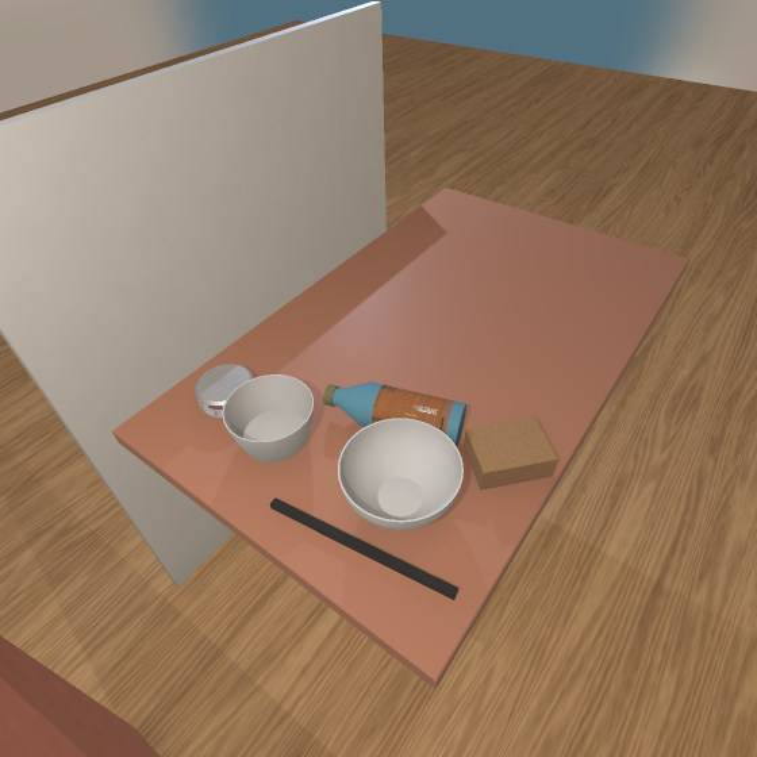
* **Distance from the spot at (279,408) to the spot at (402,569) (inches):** 11.9
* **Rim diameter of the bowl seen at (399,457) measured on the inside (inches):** 5.6
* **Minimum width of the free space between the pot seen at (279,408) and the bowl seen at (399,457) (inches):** 2.6
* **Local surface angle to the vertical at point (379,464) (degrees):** 47
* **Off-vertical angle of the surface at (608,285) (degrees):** 90
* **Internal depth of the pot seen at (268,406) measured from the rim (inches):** 2.3
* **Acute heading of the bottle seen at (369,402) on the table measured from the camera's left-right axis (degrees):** 19
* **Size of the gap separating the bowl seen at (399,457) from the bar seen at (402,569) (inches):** 1.0
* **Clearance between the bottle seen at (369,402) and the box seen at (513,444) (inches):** 0.3
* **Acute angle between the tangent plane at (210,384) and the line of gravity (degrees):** 90
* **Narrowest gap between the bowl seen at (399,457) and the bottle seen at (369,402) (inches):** 0.5
